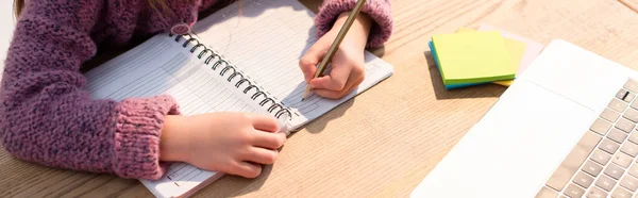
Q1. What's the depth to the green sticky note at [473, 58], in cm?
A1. Approx. 90.4 centimetres

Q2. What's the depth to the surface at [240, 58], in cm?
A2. Approx. 92.5 centimetres

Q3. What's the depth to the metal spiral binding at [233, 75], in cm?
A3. Approx. 89.9 centimetres

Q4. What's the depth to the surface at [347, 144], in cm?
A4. Approx. 84.2 centimetres

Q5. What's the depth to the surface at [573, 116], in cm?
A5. Approx. 83.6 centimetres

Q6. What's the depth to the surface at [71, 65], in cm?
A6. Approx. 88.0 centimetres

